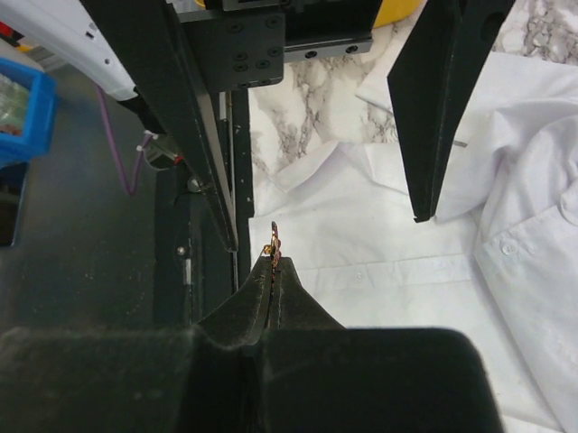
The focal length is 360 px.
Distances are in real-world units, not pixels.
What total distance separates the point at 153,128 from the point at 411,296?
38.4cm

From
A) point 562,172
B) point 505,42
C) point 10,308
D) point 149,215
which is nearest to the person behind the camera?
point 562,172

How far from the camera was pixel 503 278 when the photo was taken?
309 millimetres

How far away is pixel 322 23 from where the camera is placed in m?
0.156

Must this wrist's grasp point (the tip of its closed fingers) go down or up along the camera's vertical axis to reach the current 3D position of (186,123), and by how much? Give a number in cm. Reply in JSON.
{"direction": "up", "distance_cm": 5.2}

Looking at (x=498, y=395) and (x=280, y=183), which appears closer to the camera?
(x=498, y=395)

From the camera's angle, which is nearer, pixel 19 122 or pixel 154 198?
pixel 154 198

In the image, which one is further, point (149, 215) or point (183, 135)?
point (149, 215)

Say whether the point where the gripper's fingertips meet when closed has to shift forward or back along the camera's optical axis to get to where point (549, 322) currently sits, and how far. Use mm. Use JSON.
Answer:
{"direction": "forward", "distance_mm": 138}

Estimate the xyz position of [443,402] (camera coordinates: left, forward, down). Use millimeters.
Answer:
(-13, 30, 16)

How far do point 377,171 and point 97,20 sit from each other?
369 mm

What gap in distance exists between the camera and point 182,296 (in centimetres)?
48.2

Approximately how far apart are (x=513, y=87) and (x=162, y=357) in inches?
19.27

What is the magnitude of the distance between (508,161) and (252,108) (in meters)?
0.348

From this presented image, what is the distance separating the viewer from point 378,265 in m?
0.404

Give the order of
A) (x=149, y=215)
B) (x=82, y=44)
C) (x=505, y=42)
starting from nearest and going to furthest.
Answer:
(x=82, y=44) → (x=505, y=42) → (x=149, y=215)

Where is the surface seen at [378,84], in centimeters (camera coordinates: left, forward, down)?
(-11.4, 46.2, -17.6)

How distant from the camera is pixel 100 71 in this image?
376 millimetres

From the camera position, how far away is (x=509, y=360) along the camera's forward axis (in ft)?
1.114

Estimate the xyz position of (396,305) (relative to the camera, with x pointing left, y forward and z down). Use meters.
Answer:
(-0.114, 0.387, 0.095)

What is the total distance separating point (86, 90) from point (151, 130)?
0.311 metres

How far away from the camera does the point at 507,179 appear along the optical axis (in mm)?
321

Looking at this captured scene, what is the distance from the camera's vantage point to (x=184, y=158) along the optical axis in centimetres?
12.7

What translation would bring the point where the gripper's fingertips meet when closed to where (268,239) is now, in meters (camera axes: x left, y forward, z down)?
(0.023, 0.306, 0.007)

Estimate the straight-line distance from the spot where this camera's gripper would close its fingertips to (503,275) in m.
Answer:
0.252

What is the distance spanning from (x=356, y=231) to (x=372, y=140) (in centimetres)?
12.0

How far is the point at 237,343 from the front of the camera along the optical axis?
0.066 meters
